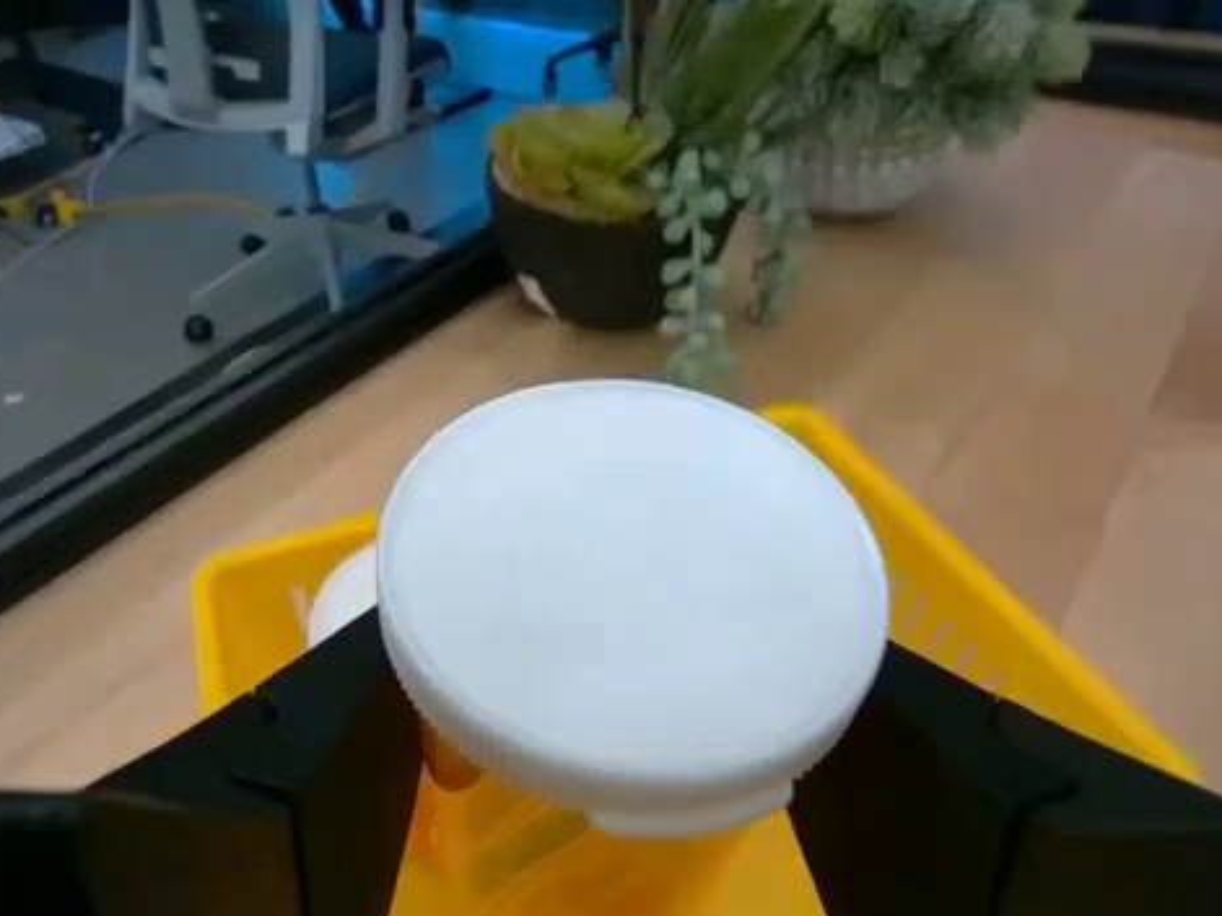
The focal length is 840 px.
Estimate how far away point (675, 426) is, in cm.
8.2
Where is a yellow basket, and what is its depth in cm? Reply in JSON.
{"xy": [961, 621], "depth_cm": 16.7}
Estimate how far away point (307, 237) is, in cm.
199.0
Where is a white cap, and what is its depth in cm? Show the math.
Pixel: (631, 566)
Endpoints: (401, 480), (852, 710)
Apparent span = √((852 - 401)² + (710 - 480)²) = 506 px
Physical span ≈ 4.3 cm
Depth = focal length × physical span / apparent span = 840 × 4.3 / 506 = 7.1 cm
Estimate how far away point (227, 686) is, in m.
0.156
